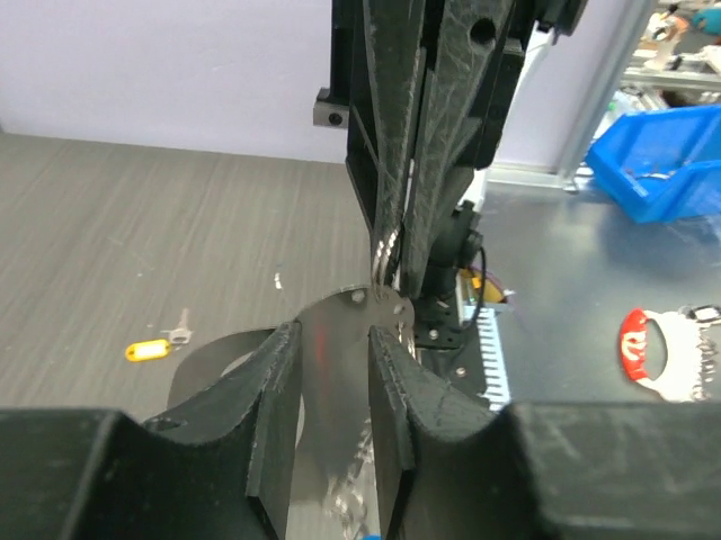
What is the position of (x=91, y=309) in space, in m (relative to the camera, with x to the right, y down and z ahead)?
(-0.327, 0.049, 0.575)

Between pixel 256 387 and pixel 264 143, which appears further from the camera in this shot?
pixel 264 143

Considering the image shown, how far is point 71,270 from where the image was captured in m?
0.615

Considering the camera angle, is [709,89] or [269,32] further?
[709,89]

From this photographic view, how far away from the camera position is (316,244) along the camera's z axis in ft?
2.260

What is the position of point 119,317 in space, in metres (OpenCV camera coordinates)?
(-0.289, 0.058, 0.570)

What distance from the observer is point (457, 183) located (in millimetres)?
196

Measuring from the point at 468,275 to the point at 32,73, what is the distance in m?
0.764

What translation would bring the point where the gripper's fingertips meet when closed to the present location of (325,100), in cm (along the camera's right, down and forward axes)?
(-0.6, -8.9, 5.2)

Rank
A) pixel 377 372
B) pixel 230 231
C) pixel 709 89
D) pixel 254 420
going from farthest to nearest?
pixel 709 89
pixel 230 231
pixel 377 372
pixel 254 420

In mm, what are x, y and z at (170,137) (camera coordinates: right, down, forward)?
(-334, -232, 840)

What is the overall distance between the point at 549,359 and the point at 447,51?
1.669ft

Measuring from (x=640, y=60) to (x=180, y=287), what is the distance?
1193 millimetres

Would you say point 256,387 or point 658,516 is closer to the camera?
point 658,516

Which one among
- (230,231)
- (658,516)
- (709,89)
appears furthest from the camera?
(709,89)

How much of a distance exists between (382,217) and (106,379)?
480 millimetres

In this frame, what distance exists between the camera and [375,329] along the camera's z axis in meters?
0.134

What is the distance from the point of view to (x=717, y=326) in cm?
63.9

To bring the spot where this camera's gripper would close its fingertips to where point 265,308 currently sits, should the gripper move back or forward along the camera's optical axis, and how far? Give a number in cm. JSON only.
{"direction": "forward", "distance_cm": 45.1}

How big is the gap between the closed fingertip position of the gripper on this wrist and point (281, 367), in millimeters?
46

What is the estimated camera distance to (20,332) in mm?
544

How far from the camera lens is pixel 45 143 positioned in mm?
809

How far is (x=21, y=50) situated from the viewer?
742 millimetres

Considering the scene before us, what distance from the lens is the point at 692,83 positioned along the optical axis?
1149 millimetres

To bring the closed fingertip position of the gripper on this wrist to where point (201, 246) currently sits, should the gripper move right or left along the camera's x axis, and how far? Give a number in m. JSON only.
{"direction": "left", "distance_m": 0.213}

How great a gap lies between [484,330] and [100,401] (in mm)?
443

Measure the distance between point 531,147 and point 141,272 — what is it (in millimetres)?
646
